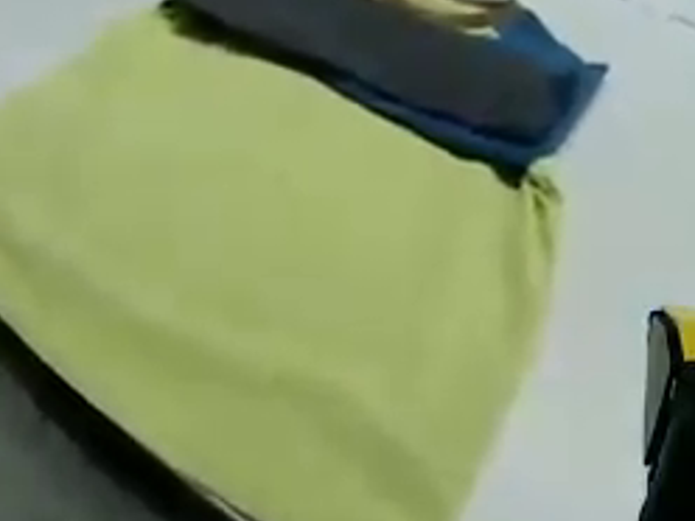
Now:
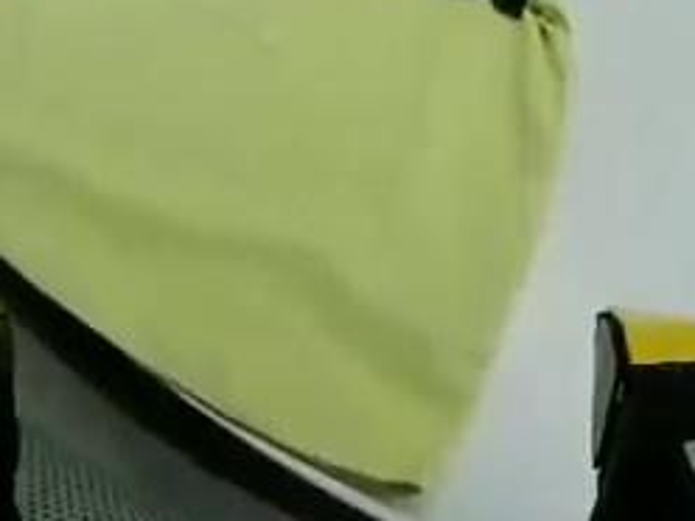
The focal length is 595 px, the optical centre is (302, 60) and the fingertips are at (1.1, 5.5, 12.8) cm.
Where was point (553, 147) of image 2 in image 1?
[540, 310]
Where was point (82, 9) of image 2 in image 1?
[124, 139]
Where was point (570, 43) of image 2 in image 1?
[560, 213]
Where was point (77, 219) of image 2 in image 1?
[120, 341]
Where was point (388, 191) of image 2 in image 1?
[393, 341]
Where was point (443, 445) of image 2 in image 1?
out of view
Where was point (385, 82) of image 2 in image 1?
[396, 242]
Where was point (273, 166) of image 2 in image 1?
[295, 310]
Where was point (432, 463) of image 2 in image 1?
out of view
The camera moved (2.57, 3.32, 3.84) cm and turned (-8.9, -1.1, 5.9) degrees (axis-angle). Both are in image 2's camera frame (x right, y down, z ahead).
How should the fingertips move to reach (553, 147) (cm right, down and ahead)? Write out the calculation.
Match in image 1: (540, 310)
Lens distortion: too large to triangulate
Depth ≈ 24.0 cm
Right of the camera ≈ 10.9 cm
Down from the camera ≈ 3.8 cm
From the fingertips = (right, down, depth) - fingertips = (10.9, 3.8, 24.0) - (1.1, 5.5, 12.8) = (9.8, -1.7, 11.2) cm
Between the fingers? no
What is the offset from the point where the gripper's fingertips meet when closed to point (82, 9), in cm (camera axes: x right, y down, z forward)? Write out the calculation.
Match in image 1: (124, 139)
Lens distortion: too large to triangulate
Depth ≈ 32.8 cm
Right of the camera ≈ -12.8 cm
Down from the camera ≈ -2.9 cm
From the fingertips = (right, down, depth) - fingertips = (-12.8, -2.9, 32.8) - (1.1, 5.5, 12.8) = (-13.9, -8.4, 20.0) cm
Between the fingers? no
